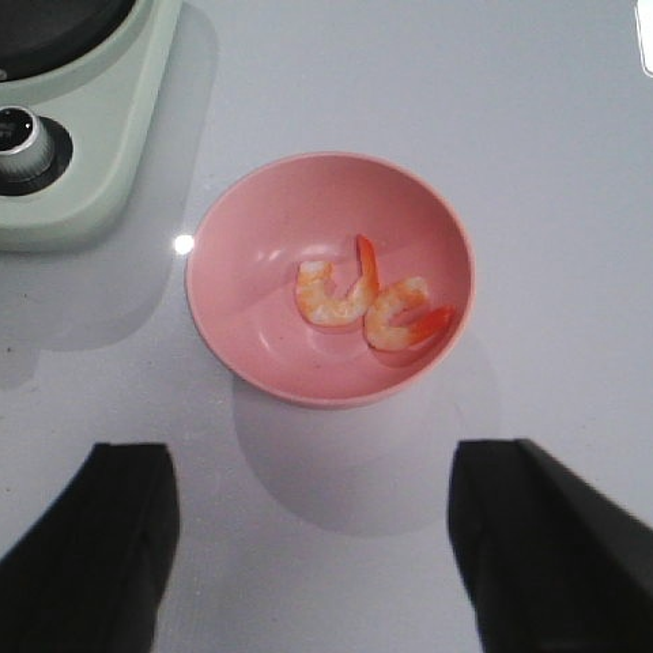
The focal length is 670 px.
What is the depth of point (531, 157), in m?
0.409
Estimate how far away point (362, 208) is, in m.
0.356
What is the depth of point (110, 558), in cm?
8.5
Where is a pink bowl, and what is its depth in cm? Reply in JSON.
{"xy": [299, 210], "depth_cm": 35.4}
